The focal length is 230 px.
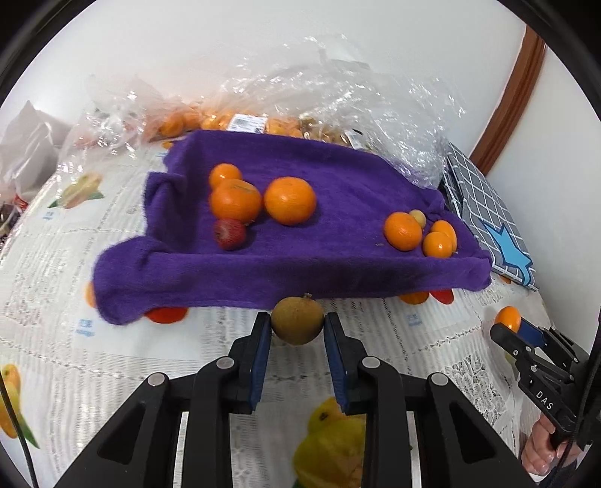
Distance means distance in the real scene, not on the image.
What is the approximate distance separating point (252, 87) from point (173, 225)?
12.23 inches

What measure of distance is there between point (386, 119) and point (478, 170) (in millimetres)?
302

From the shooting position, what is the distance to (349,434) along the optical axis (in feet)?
0.332

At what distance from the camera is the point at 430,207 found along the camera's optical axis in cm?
26.3

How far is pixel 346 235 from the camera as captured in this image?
0.209m

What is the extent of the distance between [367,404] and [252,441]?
71 mm

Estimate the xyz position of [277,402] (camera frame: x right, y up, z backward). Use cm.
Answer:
(-1.1, -7.8, -11.0)

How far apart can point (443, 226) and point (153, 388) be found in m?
0.289

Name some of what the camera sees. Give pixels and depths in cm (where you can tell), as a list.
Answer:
- strawberry (230,234): 15.6 cm
- purple towel (338,180): 27.7 cm
- pale yellow fruit (418,217)
- small brown round fruit (297,319): 11.0 cm

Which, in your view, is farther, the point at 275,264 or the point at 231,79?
the point at 231,79

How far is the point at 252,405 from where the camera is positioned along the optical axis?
0.066m

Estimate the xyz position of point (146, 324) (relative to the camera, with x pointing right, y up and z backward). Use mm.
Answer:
(-92, -39, -115)

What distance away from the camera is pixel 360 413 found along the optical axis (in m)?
0.066

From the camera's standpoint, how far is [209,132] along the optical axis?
0.232 m

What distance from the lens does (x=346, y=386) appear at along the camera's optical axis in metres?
0.071

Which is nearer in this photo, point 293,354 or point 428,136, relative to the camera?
point 293,354

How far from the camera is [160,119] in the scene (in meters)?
0.242
